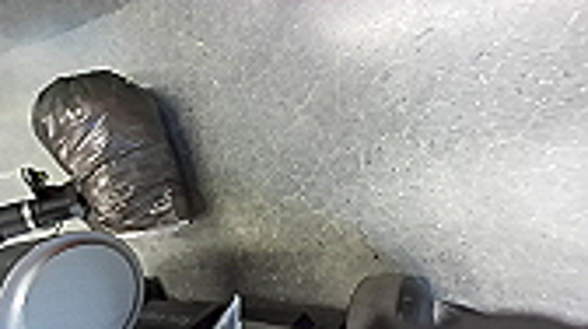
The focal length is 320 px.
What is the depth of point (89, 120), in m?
0.496
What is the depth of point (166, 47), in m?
0.599
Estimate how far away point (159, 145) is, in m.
0.534
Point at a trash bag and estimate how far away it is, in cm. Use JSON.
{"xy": [99, 127], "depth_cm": 49.8}
